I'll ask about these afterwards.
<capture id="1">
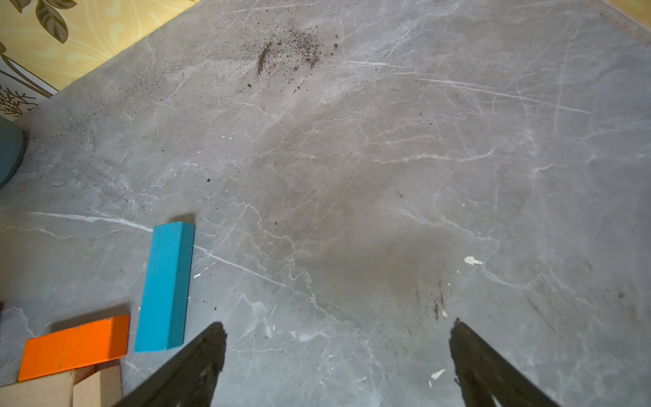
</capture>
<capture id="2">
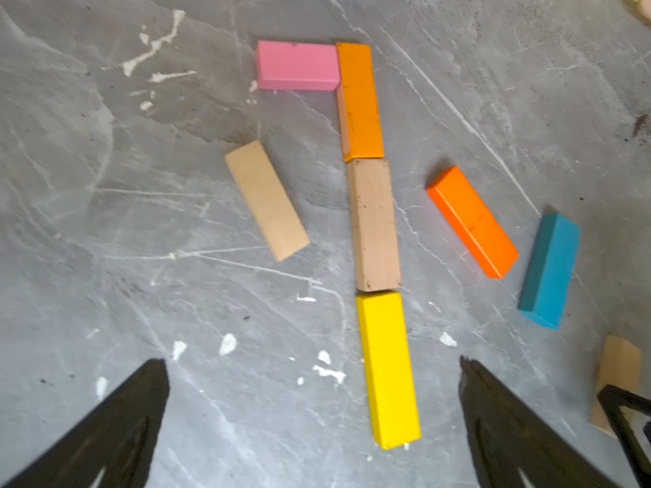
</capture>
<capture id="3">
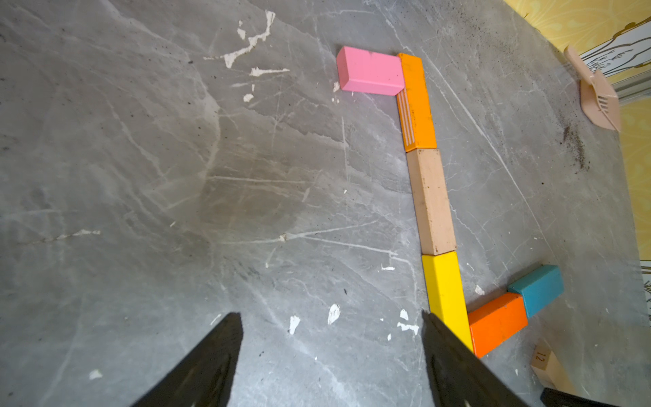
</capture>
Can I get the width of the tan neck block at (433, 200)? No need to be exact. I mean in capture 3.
32 mm
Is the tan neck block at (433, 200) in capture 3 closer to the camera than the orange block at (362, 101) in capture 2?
yes
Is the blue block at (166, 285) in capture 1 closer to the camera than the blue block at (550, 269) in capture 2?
yes
